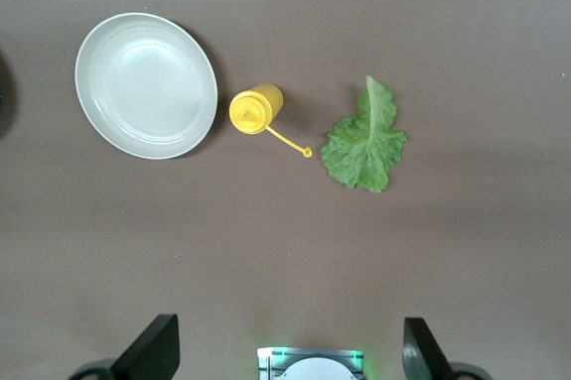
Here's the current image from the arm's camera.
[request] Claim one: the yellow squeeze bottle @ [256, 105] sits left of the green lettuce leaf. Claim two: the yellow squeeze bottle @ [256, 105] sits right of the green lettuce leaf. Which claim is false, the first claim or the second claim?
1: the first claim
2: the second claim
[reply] 2
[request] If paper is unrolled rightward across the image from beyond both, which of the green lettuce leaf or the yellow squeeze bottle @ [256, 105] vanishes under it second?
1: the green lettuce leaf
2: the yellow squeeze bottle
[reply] 1
